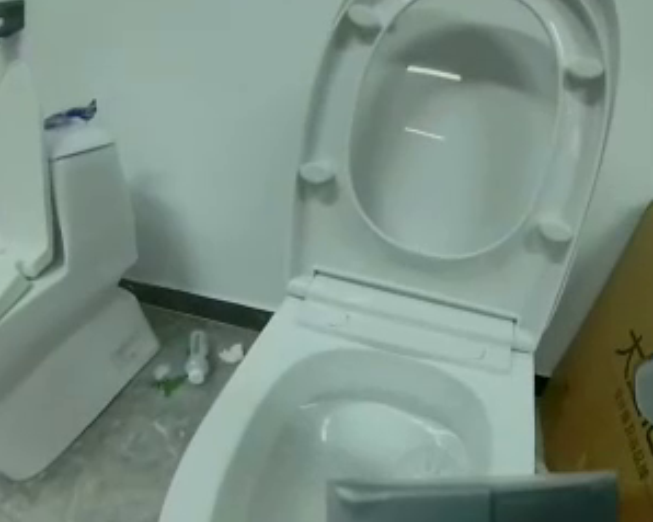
Relative to the camera, the spot at pixel <428, 472> sits at a depth of 412 millimetres.
Relative to the camera, the spot at pixel <351, 198> sits at a depth of 429 millimetres.
Relative to the camera, the spot at pixel <408, 110> sits at a depth of 442 millimetres.
